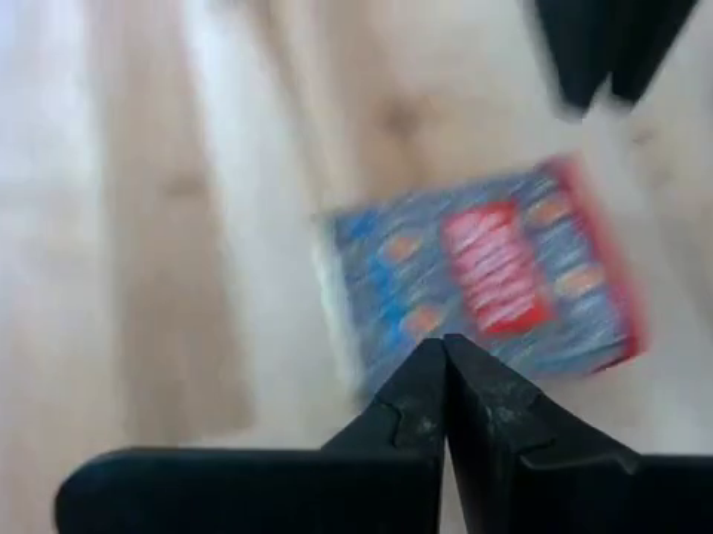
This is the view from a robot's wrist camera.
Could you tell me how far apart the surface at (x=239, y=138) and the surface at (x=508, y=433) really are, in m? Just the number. 0.173
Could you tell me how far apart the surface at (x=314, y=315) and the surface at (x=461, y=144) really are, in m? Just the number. 0.090
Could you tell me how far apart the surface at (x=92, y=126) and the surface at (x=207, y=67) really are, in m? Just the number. 0.054
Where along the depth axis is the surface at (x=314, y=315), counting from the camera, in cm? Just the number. 17.4
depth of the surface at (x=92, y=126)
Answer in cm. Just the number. 20.9
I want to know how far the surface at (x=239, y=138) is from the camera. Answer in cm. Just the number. 20.2
